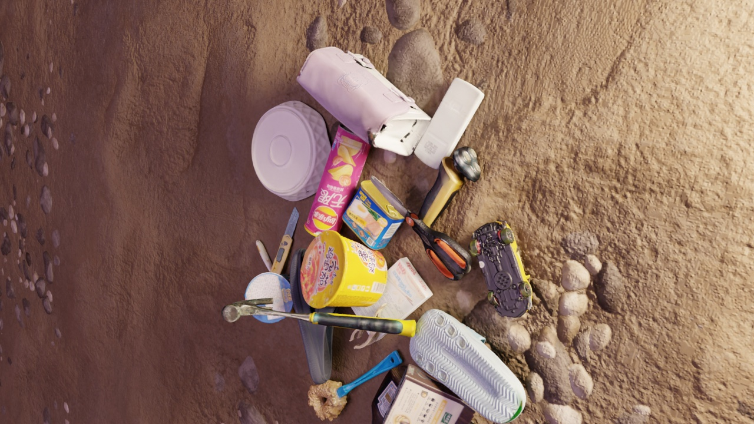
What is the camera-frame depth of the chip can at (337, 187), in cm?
101.2
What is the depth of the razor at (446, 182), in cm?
89.5
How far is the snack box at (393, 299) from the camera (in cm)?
99.1
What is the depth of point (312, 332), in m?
1.014
